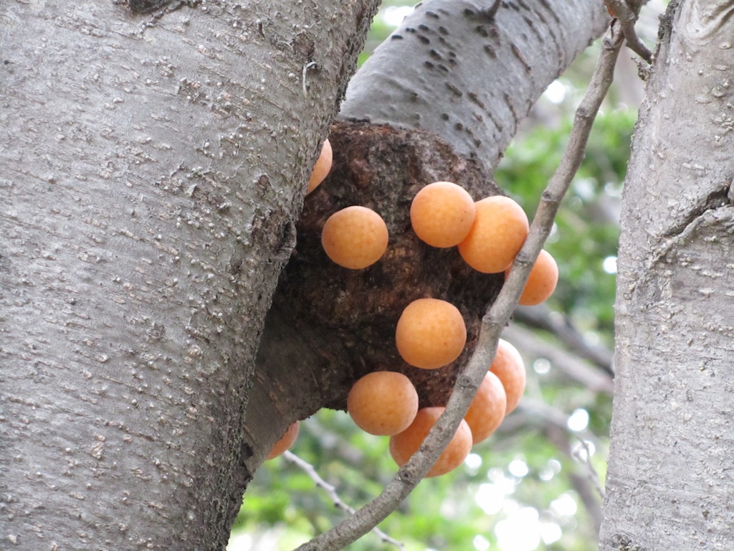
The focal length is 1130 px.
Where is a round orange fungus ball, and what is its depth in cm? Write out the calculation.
Pixel: (419, 435)
Opposite edges: (390, 437), (470, 447)
Apparent size = √((470 − 390)² + (447 − 437)²) = 81 px
Real size ≈ 3.5 cm
Distance from the camera = focal length × real size ÷ apparent size = 1130 × 3.5 ÷ 81 = 48.8 cm
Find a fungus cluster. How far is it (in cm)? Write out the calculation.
Pixel: (436, 316)
Opposite edges: (436, 184), (436, 476)
Apparent size = 476 − 184 = 292 px
Real size ≈ 11.7 cm
Distance from the camera = focal length × real size ÷ apparent size = 1130 × 11.7 ÷ 292 = 45.3 cm
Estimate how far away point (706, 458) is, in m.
0.363
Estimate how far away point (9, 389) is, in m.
0.355
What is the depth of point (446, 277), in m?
0.478
